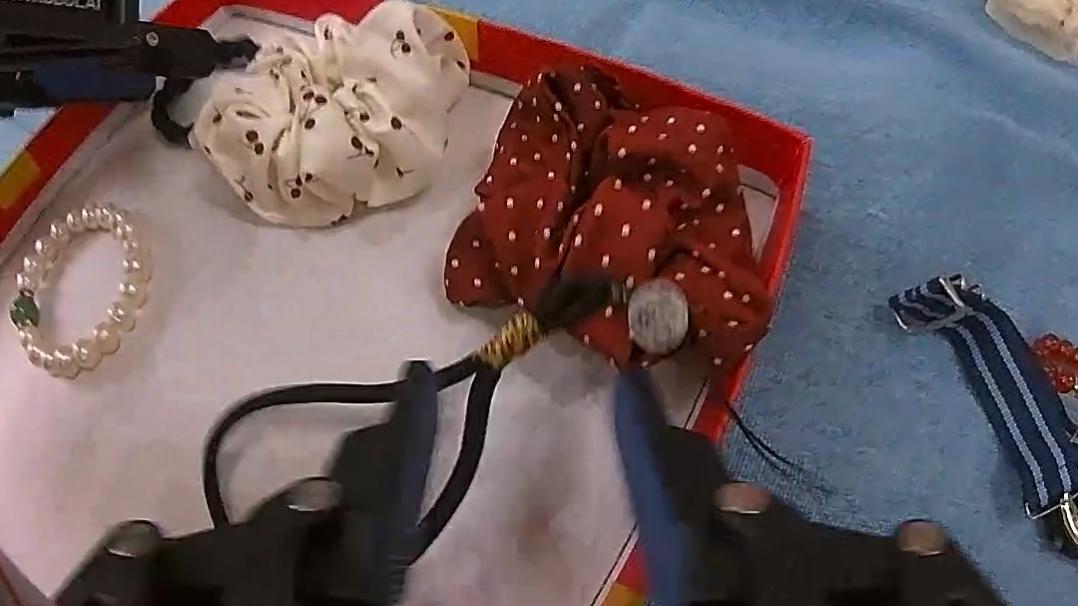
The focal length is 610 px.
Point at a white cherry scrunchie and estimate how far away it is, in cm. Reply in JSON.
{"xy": [334, 121], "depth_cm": 16.0}
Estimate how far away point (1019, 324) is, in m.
0.148
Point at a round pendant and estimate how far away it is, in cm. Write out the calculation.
Pixel: (659, 312)
Opposite edges: (645, 283), (671, 354)
Apparent span = √((671 − 645)² + (354 − 283)²) = 76 px
Real span ≈ 1.6 cm
Distance from the camera = focal length × real span / apparent span = 610 × 1.6 / 76 = 12.8 cm
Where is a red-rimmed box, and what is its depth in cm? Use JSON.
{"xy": [794, 171], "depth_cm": 15.8}
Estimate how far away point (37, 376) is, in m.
0.159
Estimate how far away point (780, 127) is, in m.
0.159
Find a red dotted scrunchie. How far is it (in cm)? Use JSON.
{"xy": [614, 181], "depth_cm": 14.1}
